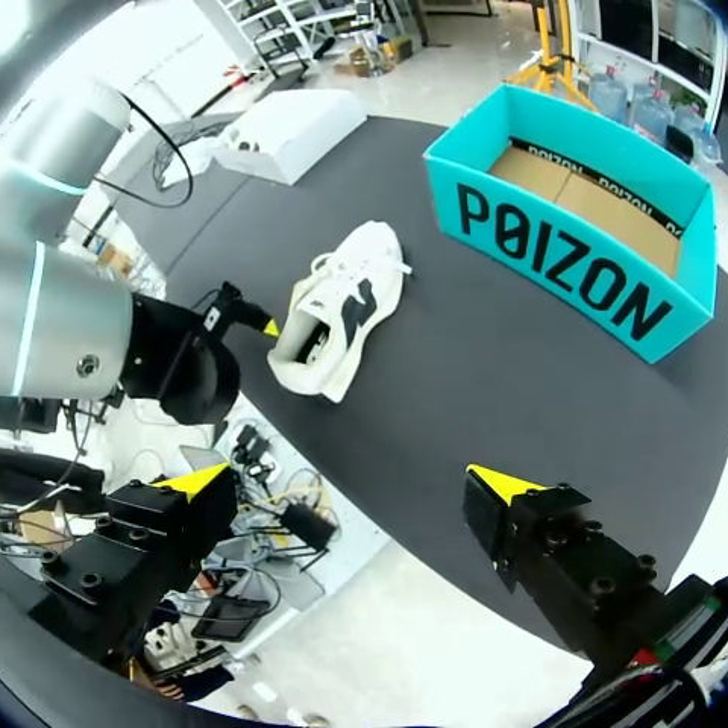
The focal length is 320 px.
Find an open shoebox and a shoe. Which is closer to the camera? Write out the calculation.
Open shoebox: at (577, 228), depth ≈ 26.1 cm
Shoe: at (340, 302), depth ≈ 39.6 cm
Compare the depths: 26.1 < 39.6
Answer: open shoebox
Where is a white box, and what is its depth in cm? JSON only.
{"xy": [287, 129], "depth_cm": 69.3}
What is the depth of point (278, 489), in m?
1.126
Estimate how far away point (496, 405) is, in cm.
37.7
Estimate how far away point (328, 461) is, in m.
0.433
